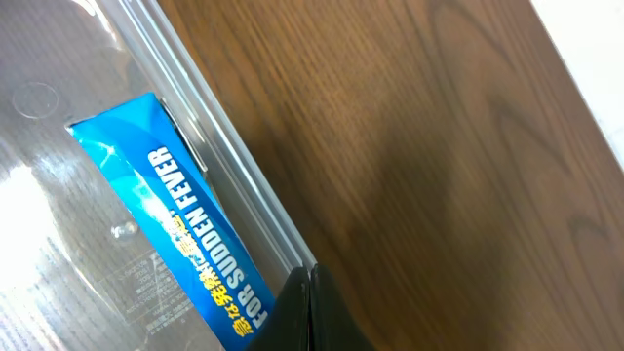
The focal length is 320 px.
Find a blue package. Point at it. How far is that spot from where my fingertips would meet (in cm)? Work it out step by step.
Where the fingertips would meet: pixel (308, 290), depth ≈ 9.5 cm
Blue package: pixel (129, 139), depth ≈ 8.8 cm
Ahead = object depth - fingertip depth = 8.8 - 9.5 = -0.7 cm
Right of the fingertips ≈ -5.0 cm
Down from the fingertips ≈ -4.4 cm
Total distance = sqrt(ahead^2 + right^2 + down^2) = sqrt((-0.7)^2 + (-5.0)^2 + (-4.4)^2) = 6.7 cm
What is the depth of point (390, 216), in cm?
23.6
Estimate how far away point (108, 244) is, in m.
0.177
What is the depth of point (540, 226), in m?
0.284
